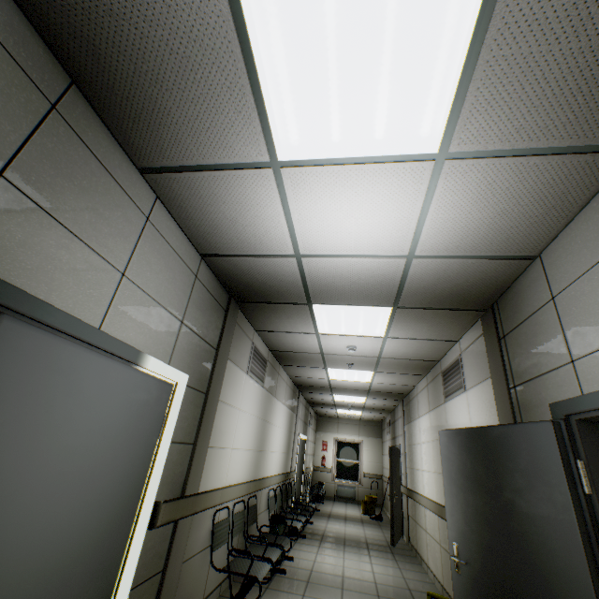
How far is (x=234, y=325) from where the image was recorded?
12.6 ft

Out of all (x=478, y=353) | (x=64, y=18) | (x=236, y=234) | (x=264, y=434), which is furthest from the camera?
(x=264, y=434)

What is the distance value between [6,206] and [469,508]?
3890 mm

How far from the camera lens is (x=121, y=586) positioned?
2.05m

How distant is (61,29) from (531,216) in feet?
9.44

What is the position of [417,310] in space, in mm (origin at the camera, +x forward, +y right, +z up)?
(3504, 1385, -126)

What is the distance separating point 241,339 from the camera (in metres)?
4.18

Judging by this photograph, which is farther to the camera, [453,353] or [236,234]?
[453,353]

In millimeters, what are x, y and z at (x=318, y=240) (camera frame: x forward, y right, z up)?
(2557, 164, 507)

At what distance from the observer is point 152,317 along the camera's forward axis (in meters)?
2.31

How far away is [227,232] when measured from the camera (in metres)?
2.60

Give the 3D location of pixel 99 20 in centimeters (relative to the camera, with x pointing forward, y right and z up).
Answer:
(134, -90, 125)

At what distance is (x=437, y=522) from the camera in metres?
4.92

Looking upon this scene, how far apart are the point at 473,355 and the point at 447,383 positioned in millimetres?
1090

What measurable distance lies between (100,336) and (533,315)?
3.22 meters

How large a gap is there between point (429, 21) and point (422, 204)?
1.05 metres

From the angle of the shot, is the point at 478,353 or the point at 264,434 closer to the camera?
the point at 478,353

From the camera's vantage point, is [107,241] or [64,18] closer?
[64,18]

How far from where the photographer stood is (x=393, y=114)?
157 cm

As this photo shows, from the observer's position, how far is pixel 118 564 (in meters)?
2.03

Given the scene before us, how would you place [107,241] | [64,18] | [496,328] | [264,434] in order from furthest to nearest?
1. [264,434]
2. [496,328]
3. [107,241]
4. [64,18]

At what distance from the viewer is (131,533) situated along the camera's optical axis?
216 centimetres

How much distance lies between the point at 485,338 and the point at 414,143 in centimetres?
252
